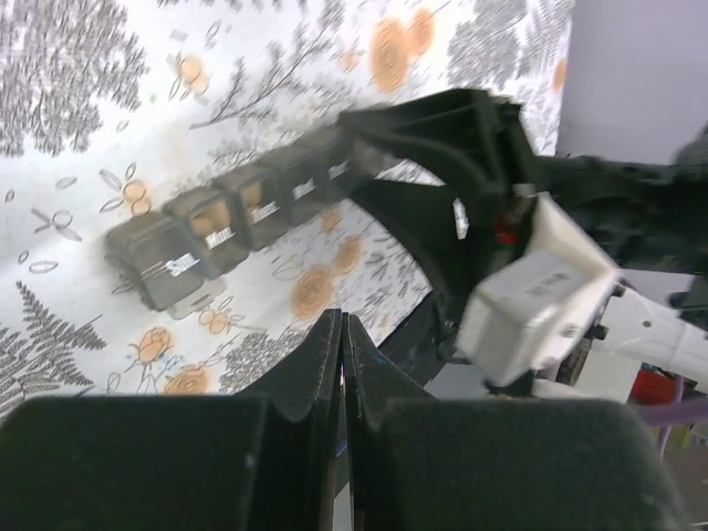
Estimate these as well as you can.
So how far away from us is the point at (325, 251) in this picture in centimeters? Answer in JSON.
Answer:
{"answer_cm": 30.7}
So how far away from us is the point at (37, 238) in this picture in centimeters? Answer in JSON.
Answer:
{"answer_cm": 17.0}
So how far away from us is the point at (428, 297) in this picture in centimeters? Answer in JSON.
Answer:
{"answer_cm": 45.7}
